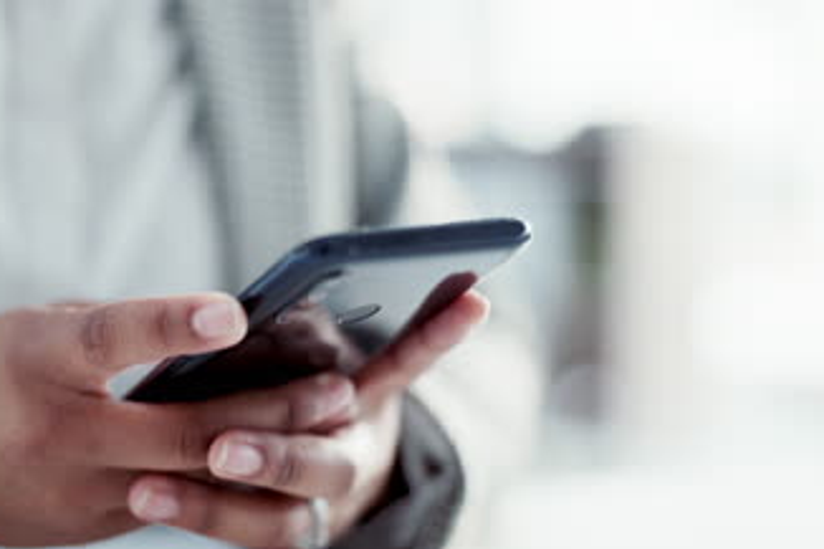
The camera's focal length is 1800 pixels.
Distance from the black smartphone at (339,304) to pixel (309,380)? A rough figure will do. 8 centimeters
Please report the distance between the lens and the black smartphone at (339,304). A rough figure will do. 57 centimeters
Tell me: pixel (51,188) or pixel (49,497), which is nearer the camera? Pixel (49,497)
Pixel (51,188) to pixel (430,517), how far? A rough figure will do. 25 centimeters
